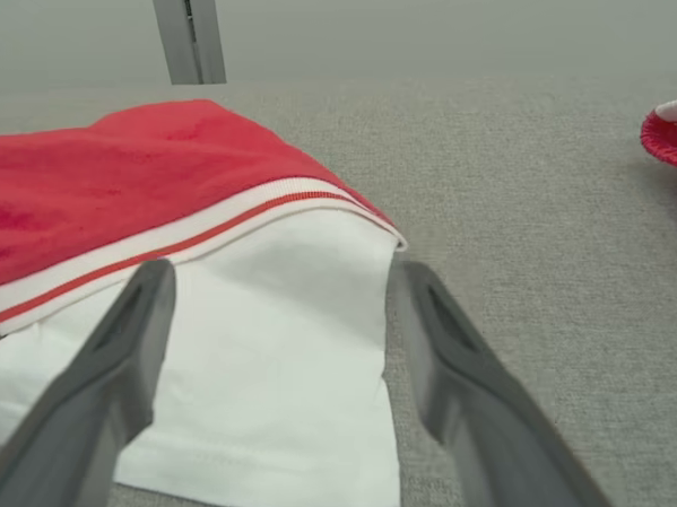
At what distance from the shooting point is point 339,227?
0.197 meters

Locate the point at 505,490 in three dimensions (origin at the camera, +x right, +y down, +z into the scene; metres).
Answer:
(0.020, 0.028, 0.071)

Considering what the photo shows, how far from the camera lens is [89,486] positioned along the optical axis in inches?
2.74

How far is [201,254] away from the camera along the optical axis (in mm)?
202

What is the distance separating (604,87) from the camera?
1.244 ft

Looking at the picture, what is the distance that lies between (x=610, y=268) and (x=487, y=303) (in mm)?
56

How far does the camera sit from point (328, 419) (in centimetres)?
18.2

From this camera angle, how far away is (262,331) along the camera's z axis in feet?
0.639

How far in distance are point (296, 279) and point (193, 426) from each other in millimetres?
60

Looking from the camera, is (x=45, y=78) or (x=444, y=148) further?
(x=45, y=78)

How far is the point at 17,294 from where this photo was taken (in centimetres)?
18.6

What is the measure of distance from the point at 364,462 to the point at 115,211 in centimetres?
12.5

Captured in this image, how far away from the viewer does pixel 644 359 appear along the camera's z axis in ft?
0.674

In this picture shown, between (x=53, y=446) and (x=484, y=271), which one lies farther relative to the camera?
(x=484, y=271)

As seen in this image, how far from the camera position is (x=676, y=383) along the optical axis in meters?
0.199

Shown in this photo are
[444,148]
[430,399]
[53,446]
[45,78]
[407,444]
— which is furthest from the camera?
[45,78]

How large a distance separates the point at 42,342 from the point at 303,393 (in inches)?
3.56

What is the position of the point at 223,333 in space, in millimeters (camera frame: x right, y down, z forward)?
(-40, 28, 192)

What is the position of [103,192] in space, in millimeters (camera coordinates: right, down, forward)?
(-91, -24, 208)

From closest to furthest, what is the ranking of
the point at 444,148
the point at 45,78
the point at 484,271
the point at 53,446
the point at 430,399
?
the point at 53,446 < the point at 430,399 < the point at 484,271 < the point at 444,148 < the point at 45,78

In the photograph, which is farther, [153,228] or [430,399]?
[153,228]

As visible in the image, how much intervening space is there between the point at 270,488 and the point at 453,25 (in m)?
0.610

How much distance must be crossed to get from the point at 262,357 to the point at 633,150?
0.233 meters
